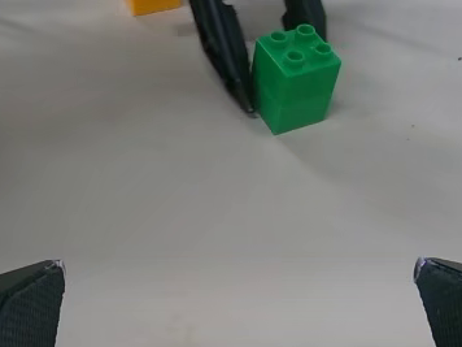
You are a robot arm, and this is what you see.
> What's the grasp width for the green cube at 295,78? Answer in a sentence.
It measures about 4.1 centimeters.
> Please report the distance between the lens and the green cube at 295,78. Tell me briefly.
About 23.1 centimeters.
